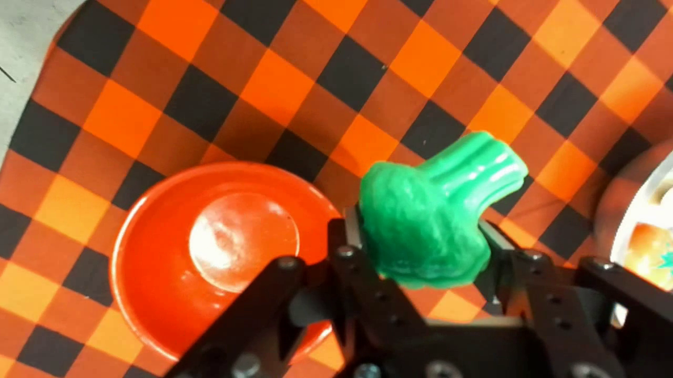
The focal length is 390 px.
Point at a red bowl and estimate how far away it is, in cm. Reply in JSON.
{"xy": [157, 251], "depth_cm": 28.3}
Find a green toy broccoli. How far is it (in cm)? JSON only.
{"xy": [444, 213], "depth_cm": 14.1}
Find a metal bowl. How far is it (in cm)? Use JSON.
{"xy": [635, 210], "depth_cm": 25.7}
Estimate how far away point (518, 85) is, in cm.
30.6
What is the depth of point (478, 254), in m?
0.14
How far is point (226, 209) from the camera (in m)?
0.30
